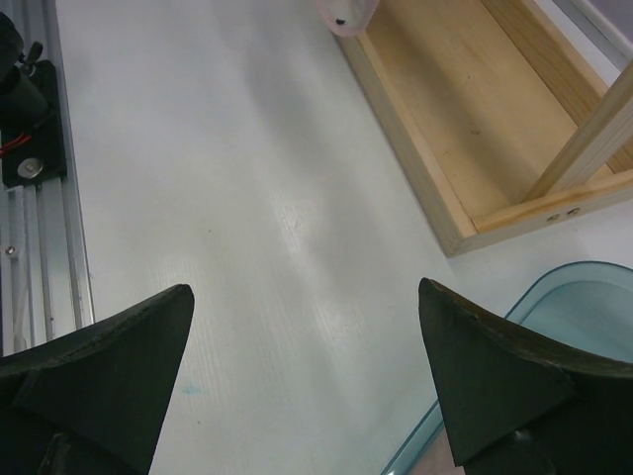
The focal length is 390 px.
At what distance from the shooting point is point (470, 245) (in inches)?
15.31

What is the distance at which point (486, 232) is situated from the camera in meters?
0.368

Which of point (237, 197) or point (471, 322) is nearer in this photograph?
point (471, 322)

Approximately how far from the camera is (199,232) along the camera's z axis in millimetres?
430

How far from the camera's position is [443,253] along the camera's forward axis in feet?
1.347

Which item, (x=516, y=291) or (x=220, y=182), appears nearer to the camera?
(x=516, y=291)

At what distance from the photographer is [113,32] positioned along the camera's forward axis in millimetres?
570

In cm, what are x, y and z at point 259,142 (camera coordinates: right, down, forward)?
(-7.2, -11.9, 47.7)

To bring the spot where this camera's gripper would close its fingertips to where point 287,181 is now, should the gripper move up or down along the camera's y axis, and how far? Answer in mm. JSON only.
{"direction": "up", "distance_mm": 87}

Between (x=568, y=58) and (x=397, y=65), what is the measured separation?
200mm

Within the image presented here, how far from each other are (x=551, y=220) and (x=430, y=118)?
18.3cm

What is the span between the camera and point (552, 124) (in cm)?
47.0

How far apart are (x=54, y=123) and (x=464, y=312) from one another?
0.561 meters

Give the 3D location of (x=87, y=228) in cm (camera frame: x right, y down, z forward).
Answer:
(-26.1, -1.4, 43.7)

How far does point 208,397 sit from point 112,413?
29.4cm

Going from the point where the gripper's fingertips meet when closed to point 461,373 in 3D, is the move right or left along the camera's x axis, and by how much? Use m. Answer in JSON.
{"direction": "right", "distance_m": 0.044}

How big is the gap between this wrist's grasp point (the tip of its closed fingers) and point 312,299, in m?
0.249

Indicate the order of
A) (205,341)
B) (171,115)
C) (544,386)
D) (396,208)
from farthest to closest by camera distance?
1. (171,115)
2. (396,208)
3. (205,341)
4. (544,386)

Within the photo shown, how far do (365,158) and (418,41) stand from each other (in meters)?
0.211

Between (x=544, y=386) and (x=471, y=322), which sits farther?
(x=471, y=322)

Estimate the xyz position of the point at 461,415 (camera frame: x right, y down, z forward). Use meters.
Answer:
(0.039, 0.048, 0.106)

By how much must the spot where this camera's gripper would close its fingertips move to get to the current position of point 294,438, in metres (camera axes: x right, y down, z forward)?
(-0.016, 0.156, 0.194)

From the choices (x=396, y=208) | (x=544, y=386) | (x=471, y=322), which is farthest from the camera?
(x=396, y=208)

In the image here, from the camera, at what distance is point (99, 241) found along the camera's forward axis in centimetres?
42.9

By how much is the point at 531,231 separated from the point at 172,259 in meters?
0.384

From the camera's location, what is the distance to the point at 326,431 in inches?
13.57

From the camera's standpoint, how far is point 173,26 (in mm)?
571
